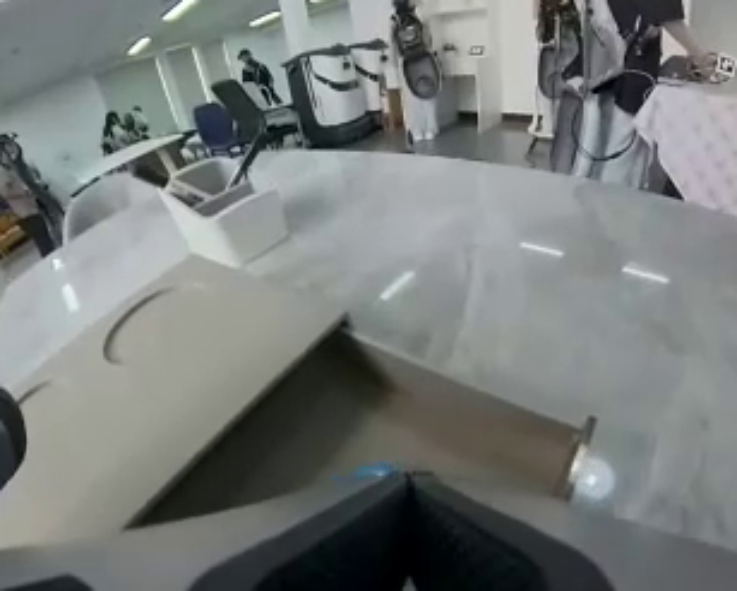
Say the depth of the spot at pixel (286, 270). Reply in plain English. -> The z-distance from the camera to the spot at pixel (286, 270) is 349 millimeters.
Determine the distance from the spot at pixel (241, 92) to the spot at pixel (286, 270). Reply in plain English. -> From the spot at pixel (241, 92) to the spot at pixel (286, 270) it is 2955 millimeters.
Measured from the camera, is the spot at pixel (243, 183) farther than the spot at pixel (620, 87)? Yes or no? -> no
